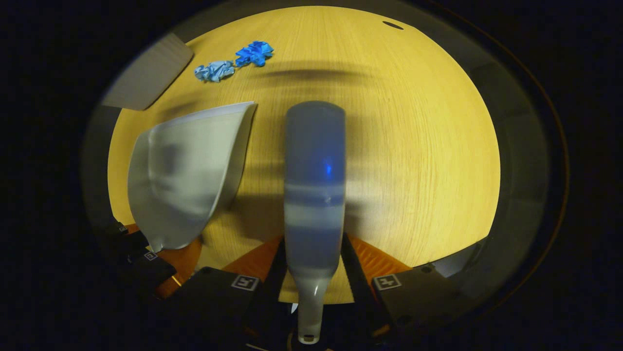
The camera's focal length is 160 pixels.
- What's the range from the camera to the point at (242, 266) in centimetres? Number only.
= 8.8
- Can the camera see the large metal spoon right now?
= No
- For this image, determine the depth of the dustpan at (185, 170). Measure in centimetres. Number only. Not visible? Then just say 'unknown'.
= 13.7
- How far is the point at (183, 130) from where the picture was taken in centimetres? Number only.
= 13.0
